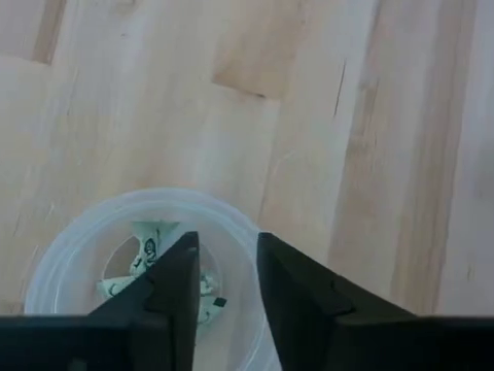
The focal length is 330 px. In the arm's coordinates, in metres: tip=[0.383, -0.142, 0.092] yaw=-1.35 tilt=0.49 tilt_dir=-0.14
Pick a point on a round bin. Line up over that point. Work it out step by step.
Round bin: at (92, 250)
Where the gripper would land: (189, 236)
Error right in the picture: about -0.055 m
Error up in the picture: about -0.007 m
Picture right, in the arm's axes = (cos(yaw), sin(yaw)) = (cos(-1.35), sin(-1.35)) = (0.219, -0.976)
Picture up, in the arm's axes = (-sin(yaw), cos(yaw)) = (0.976, 0.219)
Move = error right * picture right + error up * picture up = -0.055 * (0.219, -0.976) + (-0.007) * (0.976, 0.219) = (-0.019, 0.052) m
Goal = tip + move = (0.383, -0.142) + (-0.019, 0.052) = (0.364, -0.090) m
Length of the move = sqrt((-0.019)^2 + 0.052^2) = 0.055 m
Lined up to begin with (within 0.02 m)? 0.055 >= 0.02, so no
